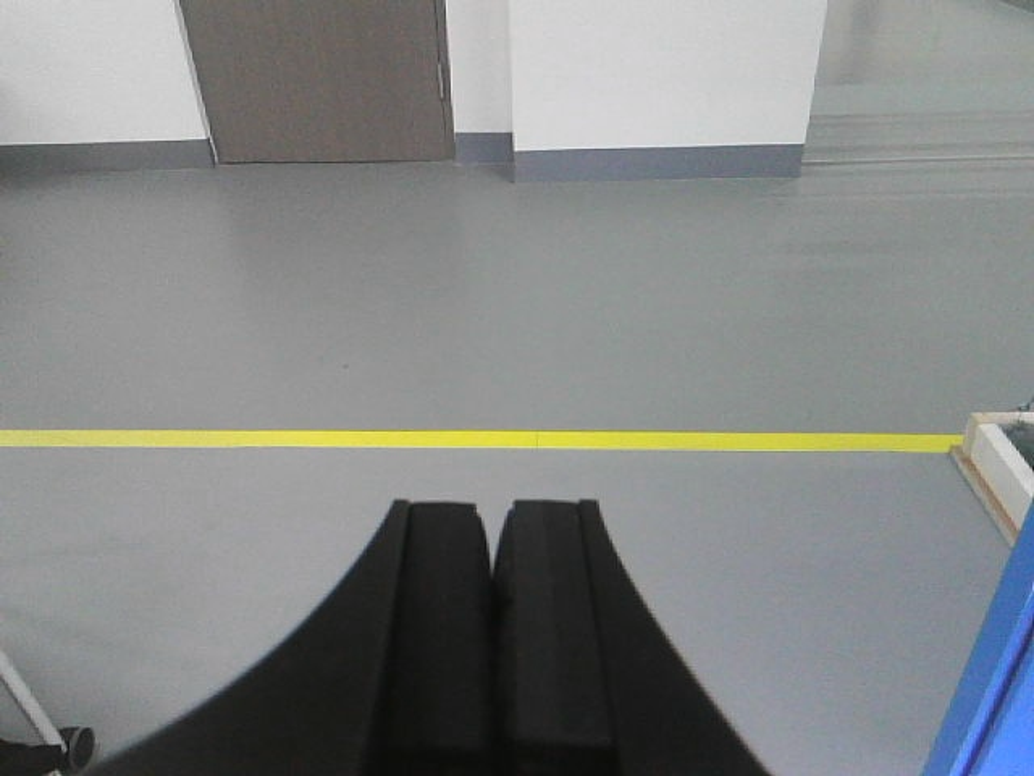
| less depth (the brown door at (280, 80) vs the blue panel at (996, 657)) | the blue panel |
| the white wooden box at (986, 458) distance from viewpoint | 53.3 in |
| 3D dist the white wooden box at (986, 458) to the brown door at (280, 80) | 97.1 in |
